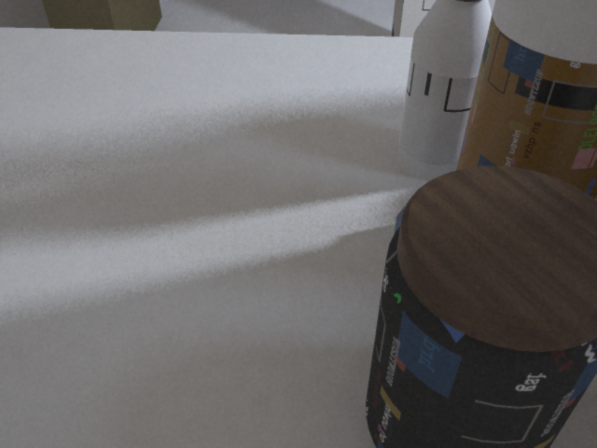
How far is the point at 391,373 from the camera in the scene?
0.734 ft

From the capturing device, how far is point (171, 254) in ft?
1.20

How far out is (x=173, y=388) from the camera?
0.30 meters

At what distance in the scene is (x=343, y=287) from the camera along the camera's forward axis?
345mm

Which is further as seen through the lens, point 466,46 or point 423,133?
point 423,133

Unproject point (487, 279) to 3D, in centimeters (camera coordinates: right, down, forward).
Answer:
(5.8, 1.7, 18.0)

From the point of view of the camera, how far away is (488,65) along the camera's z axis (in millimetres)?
270

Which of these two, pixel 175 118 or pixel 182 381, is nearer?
pixel 182 381

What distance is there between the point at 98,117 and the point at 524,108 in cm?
34.6

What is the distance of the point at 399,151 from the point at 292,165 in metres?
0.08

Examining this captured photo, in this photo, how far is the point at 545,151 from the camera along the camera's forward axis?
26.5cm

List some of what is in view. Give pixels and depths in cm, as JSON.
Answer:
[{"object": "jar", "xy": [485, 313], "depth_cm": 17.2}]

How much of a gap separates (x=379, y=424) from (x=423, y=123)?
0.21 meters

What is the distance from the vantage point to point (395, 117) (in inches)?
18.70

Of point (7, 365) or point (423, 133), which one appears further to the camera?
point (423, 133)

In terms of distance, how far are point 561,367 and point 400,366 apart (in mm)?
56

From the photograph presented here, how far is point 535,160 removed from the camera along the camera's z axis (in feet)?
0.88

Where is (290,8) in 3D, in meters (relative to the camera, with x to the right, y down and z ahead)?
(-0.029, -0.790, 2.139)
